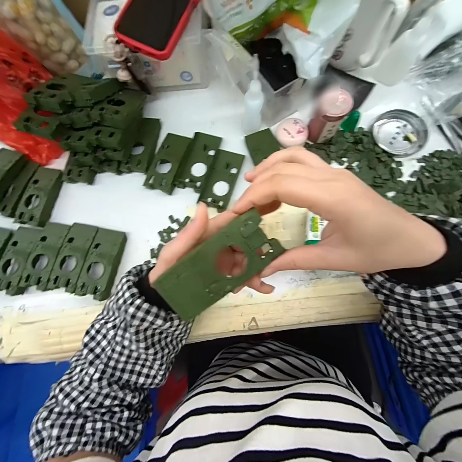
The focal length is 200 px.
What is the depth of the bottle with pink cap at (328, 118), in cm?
29.9
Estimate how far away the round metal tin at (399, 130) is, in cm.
32.5
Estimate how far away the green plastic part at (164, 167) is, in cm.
33.4
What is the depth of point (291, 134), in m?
0.315
